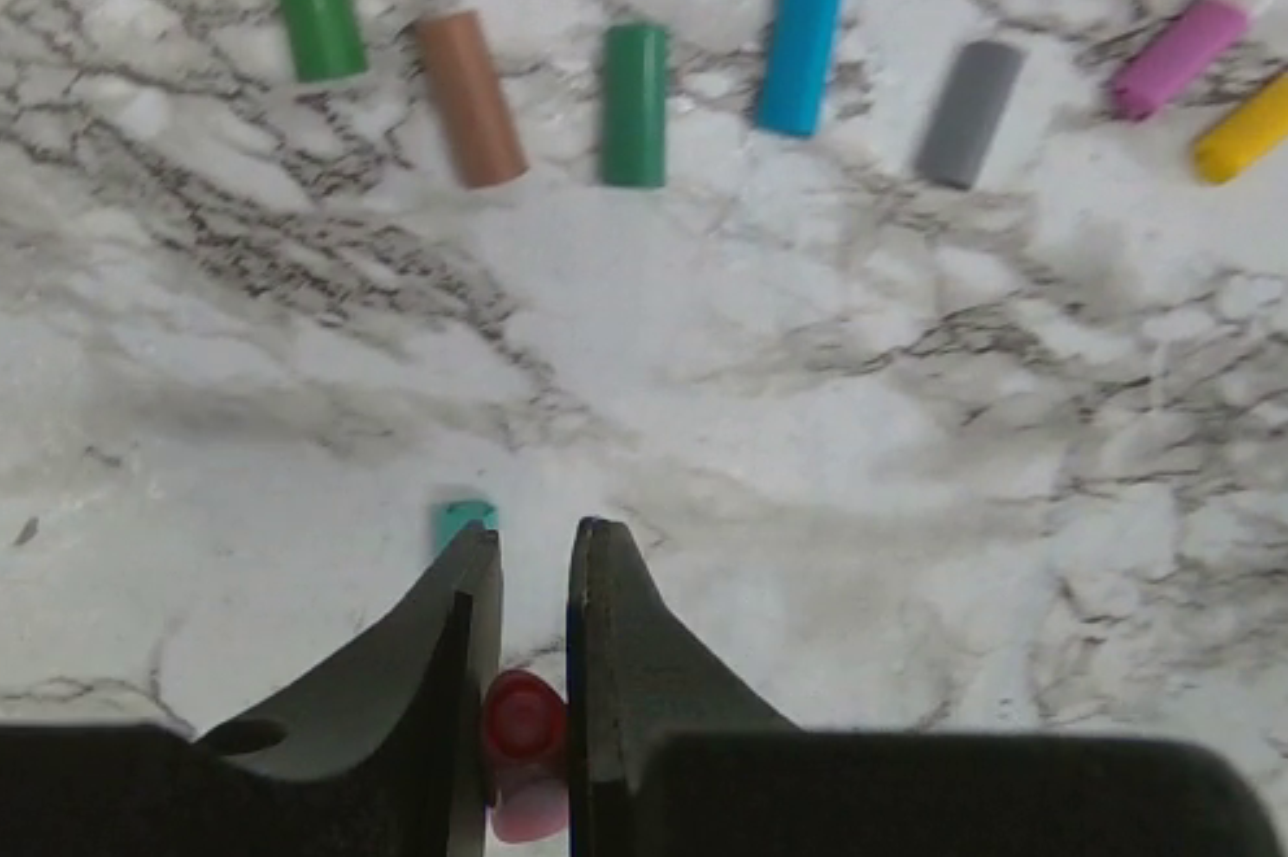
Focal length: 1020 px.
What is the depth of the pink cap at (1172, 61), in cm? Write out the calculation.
Physical size ≈ 3.3 cm
Endpoints: (1118, 111), (1233, 6)
Size in the image = √((1233 - 1118)² + (111 - 6)²) = 156 px
Distance from the camera = focal length × physical size / size in the image = 1020 × 3.3 / 156 = 21.6 cm
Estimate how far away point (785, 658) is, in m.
0.249
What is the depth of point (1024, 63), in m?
0.225
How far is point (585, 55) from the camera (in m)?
0.196
